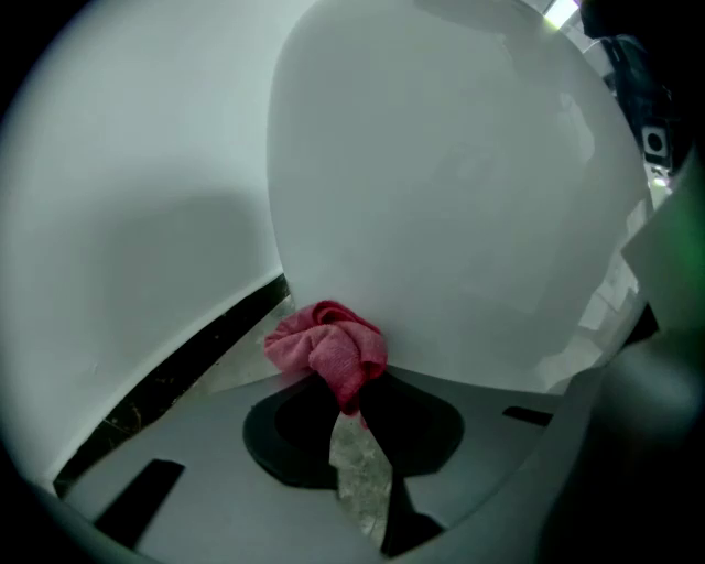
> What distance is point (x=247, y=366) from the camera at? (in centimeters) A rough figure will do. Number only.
30
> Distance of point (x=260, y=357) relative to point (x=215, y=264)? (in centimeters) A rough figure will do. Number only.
22
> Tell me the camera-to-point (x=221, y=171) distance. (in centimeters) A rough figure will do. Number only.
21
